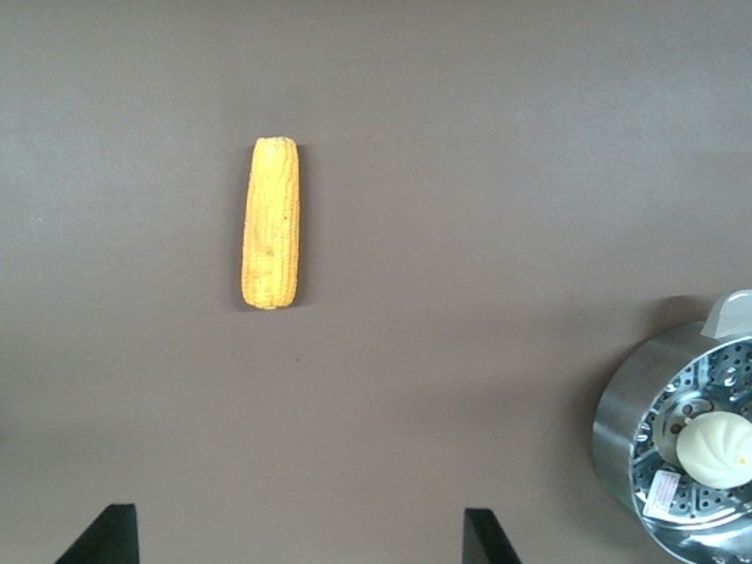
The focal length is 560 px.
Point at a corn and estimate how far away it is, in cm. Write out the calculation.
Pixel: (273, 198)
Opposite edges: (268, 309), (273, 138)
Size in the image = √((273 - 268)² + (309 - 138)²) = 171 px
Physical size ≈ 15.3 cm
Distance = focal length · physical size / size in the image = 560 · 15.3 / 171 = 50.1 cm
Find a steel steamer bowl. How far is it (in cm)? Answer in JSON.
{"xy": [706, 366], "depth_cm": 55.1}
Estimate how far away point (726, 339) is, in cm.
52.5
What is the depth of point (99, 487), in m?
0.582
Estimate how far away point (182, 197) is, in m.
0.531
